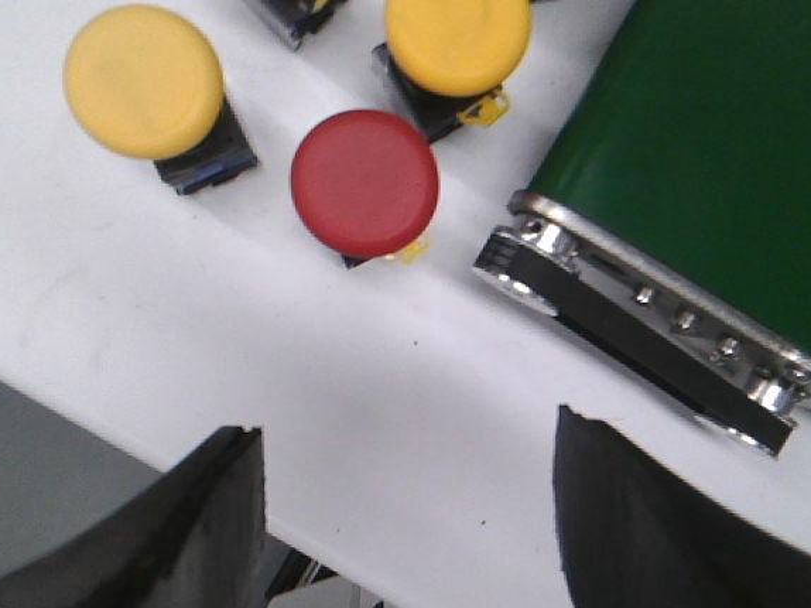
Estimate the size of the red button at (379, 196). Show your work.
Actual span ≈ 3.7 cm
Endpoints: (313, 130), (418, 235)
Span in pixels = √((418 − 313)² + (235 − 130)²) = 148 px
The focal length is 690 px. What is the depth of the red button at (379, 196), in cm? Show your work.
Depth = focal length × actual span ÷ span in pixels = 690 × 3.7 ÷ 148 = 17.2 cm
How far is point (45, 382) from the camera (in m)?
0.243
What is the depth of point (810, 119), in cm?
19.0
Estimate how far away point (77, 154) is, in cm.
24.2
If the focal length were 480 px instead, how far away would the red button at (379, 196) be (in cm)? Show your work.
Depth = focal length × actual span ÷ span in pixels = 480 × 3.7 ÷ 148 = 12.0 cm
